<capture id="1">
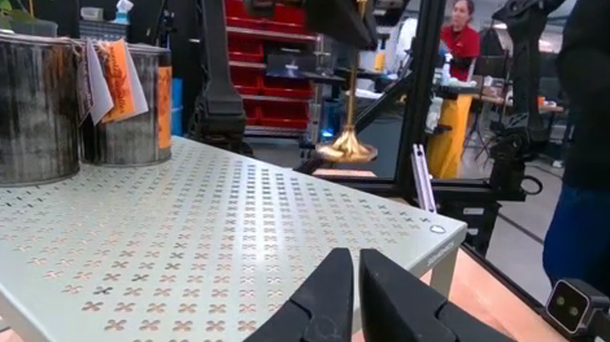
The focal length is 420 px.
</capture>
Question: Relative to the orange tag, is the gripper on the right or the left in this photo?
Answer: Right

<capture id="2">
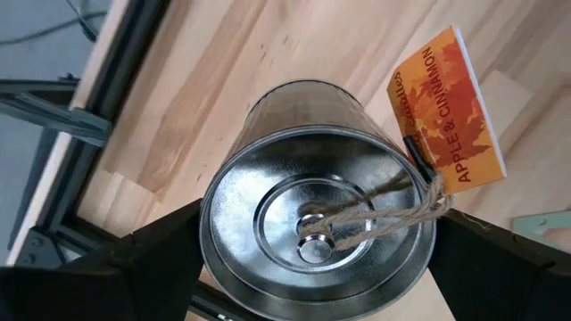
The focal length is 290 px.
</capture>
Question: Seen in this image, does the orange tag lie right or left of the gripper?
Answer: Right

